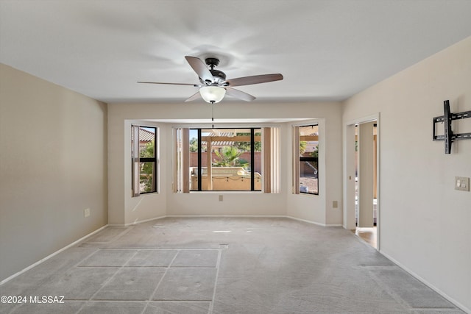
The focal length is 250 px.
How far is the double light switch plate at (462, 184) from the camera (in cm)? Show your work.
Endpoints: (462, 176), (462, 191)
Actual span ≈ 12.6 cm
Apparent span = 191 - 176 = 15 px
Depth = focal length · actual span / apparent span = 250 · 12.6 / 15 = 210.0 cm
